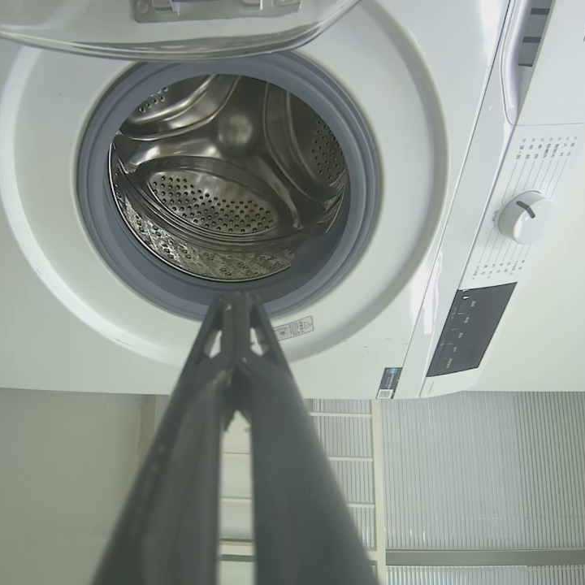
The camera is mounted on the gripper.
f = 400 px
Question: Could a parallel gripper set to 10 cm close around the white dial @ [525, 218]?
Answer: Yes

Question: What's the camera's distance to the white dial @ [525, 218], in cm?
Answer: ~42.9 cm

